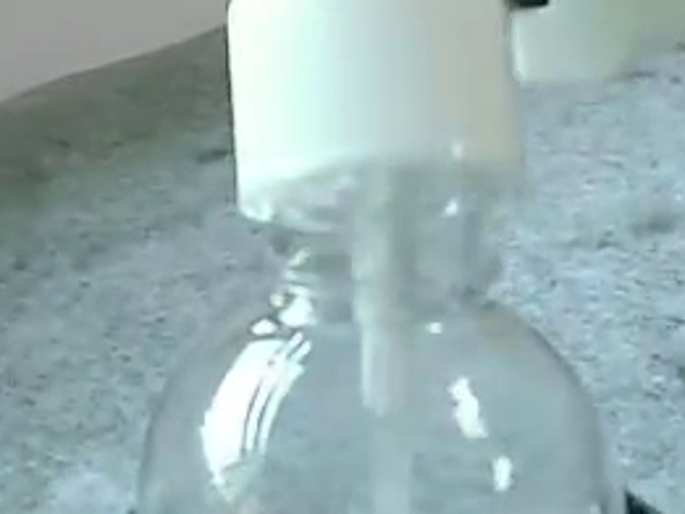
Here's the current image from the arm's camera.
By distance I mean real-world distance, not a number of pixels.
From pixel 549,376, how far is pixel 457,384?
1.1 centimetres
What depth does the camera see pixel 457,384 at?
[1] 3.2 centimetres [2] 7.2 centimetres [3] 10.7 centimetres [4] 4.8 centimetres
[3]
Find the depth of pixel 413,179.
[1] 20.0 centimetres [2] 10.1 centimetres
[2]
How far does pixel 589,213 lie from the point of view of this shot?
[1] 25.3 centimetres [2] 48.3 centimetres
[2]
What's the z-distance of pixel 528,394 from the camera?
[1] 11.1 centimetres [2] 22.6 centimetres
[1]
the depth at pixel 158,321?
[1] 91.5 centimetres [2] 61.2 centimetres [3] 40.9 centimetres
[3]
